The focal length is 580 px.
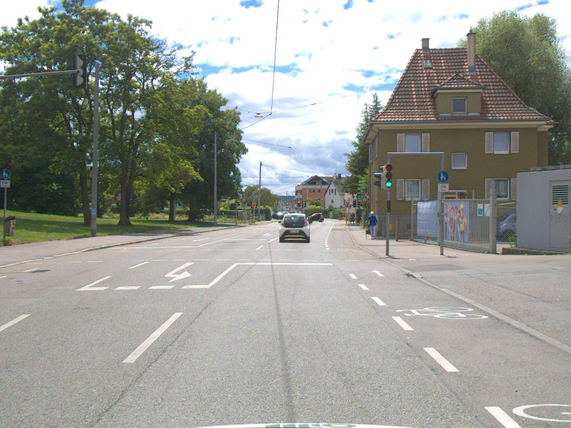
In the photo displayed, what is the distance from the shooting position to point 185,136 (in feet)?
153

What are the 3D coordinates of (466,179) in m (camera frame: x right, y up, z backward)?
(11.33, 2.03, -36.16)

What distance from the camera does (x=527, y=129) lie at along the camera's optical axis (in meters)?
35.8

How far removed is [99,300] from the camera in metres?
10.9

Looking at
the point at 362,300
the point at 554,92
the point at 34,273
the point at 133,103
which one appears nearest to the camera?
the point at 362,300

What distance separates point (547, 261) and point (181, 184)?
4276cm

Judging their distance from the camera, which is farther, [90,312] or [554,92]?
[554,92]

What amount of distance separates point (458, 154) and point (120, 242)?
21165 mm

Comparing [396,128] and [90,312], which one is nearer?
[90,312]

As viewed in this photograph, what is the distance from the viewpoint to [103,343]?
6.95m

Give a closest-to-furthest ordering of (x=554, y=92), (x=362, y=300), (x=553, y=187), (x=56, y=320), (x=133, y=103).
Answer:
(x=56, y=320)
(x=362, y=300)
(x=553, y=187)
(x=133, y=103)
(x=554, y=92)

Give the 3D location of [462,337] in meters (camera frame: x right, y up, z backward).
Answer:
(2.26, -1.50, -7.37)

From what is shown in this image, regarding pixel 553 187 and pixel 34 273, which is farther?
pixel 553 187

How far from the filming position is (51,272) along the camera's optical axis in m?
16.9

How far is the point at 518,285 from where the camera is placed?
12063 millimetres

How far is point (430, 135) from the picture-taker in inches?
1429

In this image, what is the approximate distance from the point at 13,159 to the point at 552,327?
40.8 meters

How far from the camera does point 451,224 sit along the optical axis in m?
25.7

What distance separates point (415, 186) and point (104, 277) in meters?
25.3

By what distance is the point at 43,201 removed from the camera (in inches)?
2849

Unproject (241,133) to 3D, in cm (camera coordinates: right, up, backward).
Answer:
(-561, 980, -7352)

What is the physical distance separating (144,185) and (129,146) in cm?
497

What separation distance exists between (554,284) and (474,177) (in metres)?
25.3
